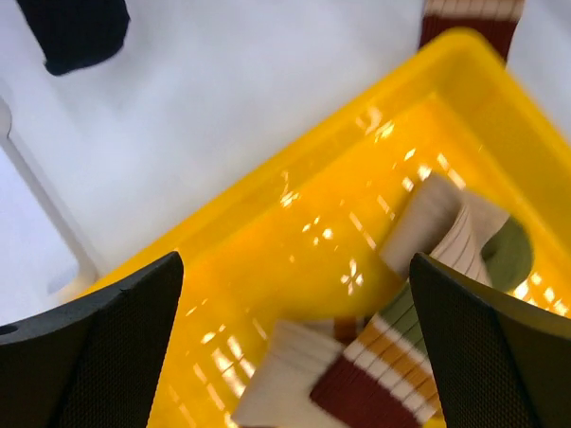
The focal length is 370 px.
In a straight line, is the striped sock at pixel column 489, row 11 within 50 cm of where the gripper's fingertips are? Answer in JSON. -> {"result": true}
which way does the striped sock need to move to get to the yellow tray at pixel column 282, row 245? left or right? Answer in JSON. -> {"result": "left"}
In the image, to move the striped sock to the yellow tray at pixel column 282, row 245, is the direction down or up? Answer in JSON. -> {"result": "down"}
